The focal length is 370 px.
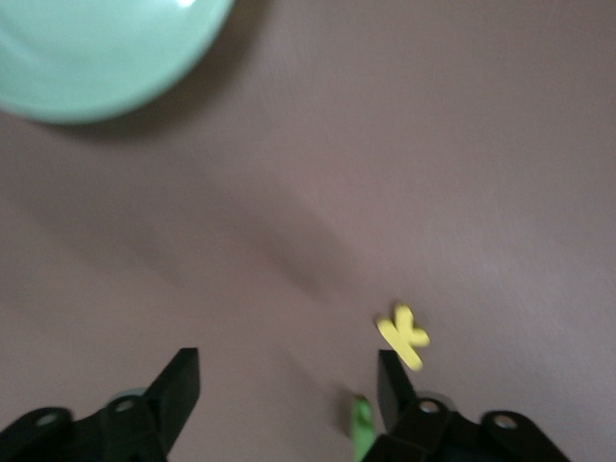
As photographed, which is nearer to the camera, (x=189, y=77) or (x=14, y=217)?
(x=189, y=77)

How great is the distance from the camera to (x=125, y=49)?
20.0 centimetres

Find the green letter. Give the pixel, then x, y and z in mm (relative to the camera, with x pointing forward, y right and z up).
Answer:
(361, 427), at (219, 30, -114)

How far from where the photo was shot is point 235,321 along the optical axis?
228 mm

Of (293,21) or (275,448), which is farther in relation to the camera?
(275,448)

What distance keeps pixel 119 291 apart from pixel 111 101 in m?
0.113

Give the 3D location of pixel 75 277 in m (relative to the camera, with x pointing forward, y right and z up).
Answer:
(0.232, -0.148, -0.027)

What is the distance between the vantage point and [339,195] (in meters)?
0.211

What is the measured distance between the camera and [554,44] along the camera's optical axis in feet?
0.624

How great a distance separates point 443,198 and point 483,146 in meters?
0.035

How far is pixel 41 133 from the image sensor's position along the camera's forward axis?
8.62 inches

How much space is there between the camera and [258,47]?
201mm

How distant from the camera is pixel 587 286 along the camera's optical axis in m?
0.208

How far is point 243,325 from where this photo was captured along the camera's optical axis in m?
0.228

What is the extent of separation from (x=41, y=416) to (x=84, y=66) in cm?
18.2

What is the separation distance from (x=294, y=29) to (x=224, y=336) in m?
0.181

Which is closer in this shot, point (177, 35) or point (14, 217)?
point (177, 35)

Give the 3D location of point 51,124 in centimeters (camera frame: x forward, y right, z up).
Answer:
(21.8, -15.3, 6.5)
